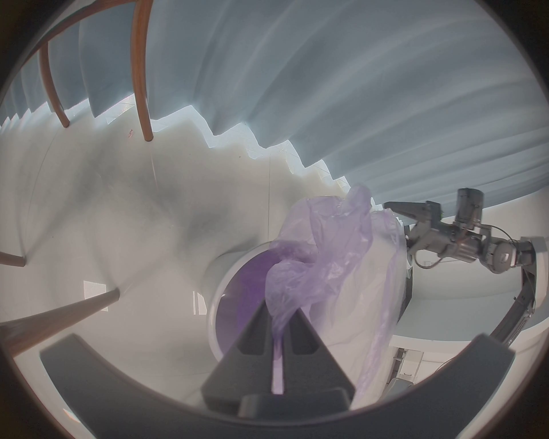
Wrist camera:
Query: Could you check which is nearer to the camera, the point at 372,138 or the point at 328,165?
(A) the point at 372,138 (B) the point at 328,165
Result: (A)
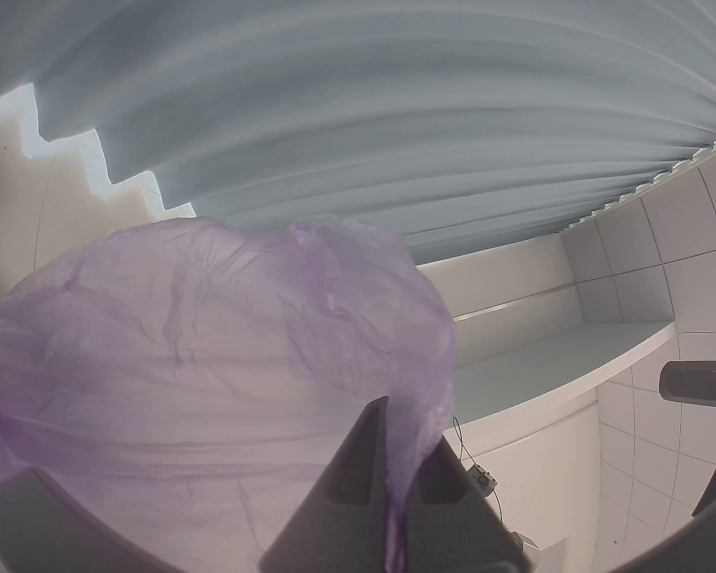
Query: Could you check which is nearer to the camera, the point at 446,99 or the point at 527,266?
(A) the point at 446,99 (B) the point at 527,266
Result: (A)
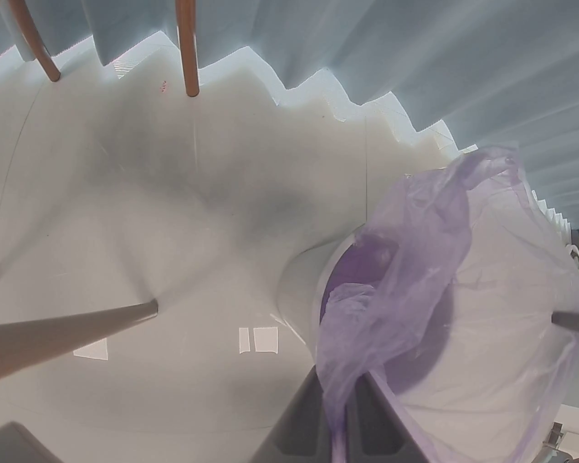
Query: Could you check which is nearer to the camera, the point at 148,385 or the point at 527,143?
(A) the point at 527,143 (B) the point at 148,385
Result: (B)
